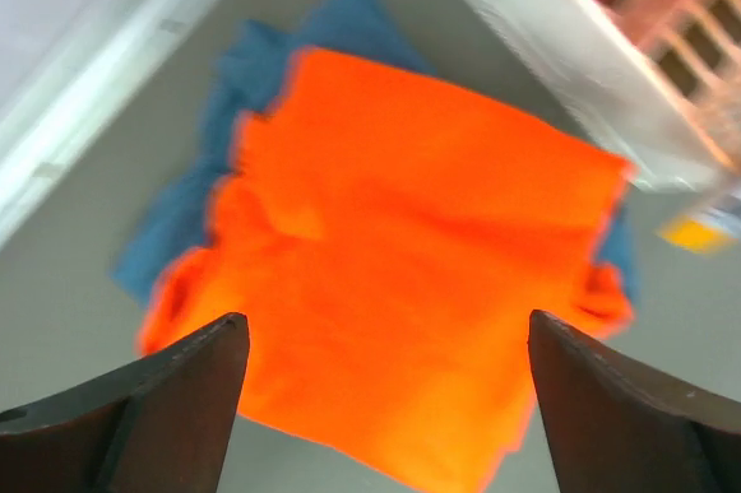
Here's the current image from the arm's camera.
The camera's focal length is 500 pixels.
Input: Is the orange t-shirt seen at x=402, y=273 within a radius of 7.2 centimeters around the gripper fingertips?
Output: No
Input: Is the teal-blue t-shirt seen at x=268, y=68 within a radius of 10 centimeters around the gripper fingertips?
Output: No
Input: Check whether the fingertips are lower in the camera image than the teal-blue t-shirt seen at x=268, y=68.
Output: Yes
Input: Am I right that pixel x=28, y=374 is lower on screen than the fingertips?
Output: Yes
